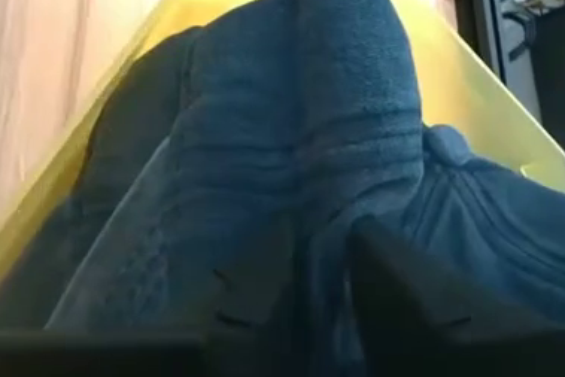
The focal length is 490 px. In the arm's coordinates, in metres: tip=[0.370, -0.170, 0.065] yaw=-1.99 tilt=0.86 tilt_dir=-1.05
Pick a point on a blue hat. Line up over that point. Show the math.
Blue hat: pixel (310, 130)
Going straight down, the gripper lands at: (180, 253)
Gap right in the picture ≈ -0.009 m (as if seen from straight overhead; perspective puts the point's pixel right of the landing spot)
Gap up in the picture ≈ 0.020 m
Picture right, in the arm's axes = (cos(yaw), sin(yaw)) = (cos(-1.99), sin(-1.99)) = (-0.407, -0.913)
Picture up, in the arm's axes = (-sin(yaw), cos(yaw)) = (0.913, -0.407)
Move = gap right × picture right + gap up × picture up = -0.009 × (-0.407, -0.913) + 0.020 × (0.913, -0.407) = (0.022, 0.000) m
Goal = tip + move = (0.370, -0.170) + (0.022, 0.000) = (0.392, -0.170) m
Length of the move = √(0.022² + 0.000²) = 0.022 m
Lined up already (within 0.02 m)? 0.022 ≥ 0.02, so no
